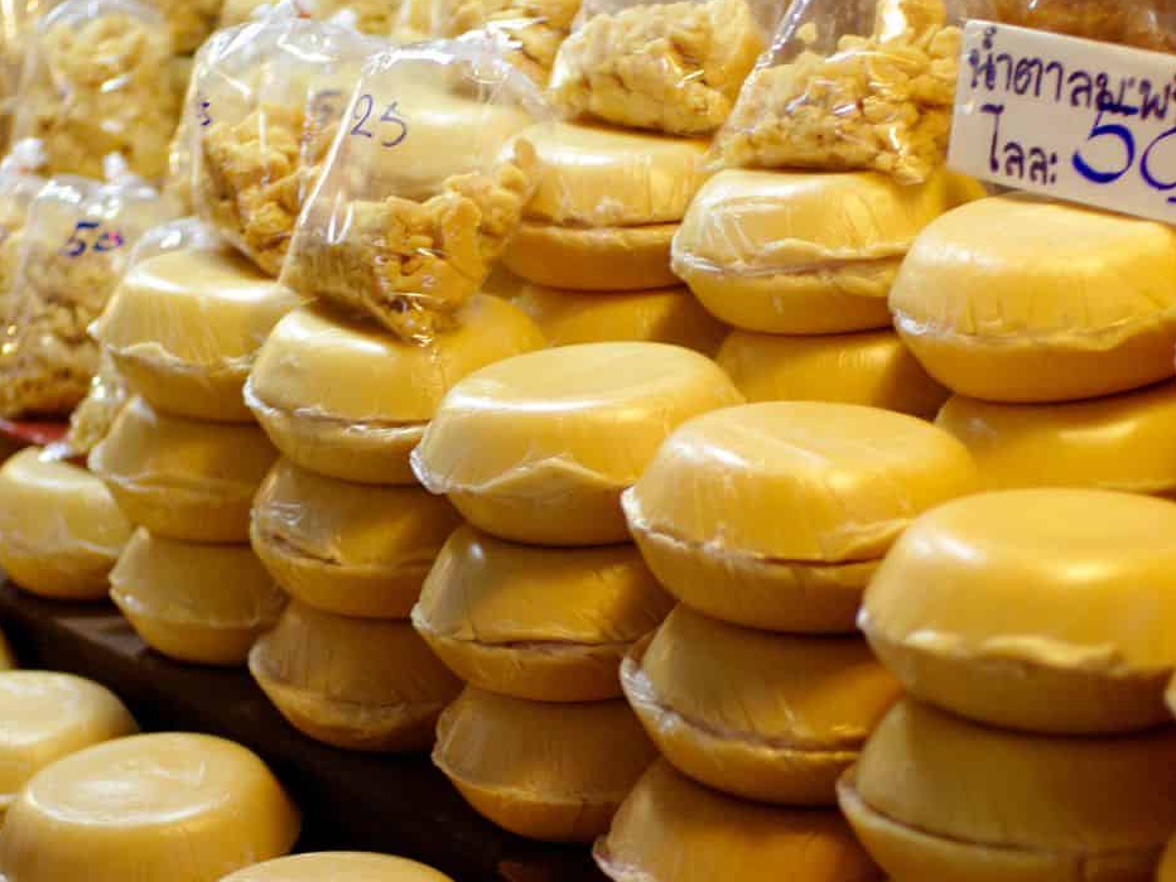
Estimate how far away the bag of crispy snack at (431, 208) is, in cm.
187.3
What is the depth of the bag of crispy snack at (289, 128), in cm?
213.3
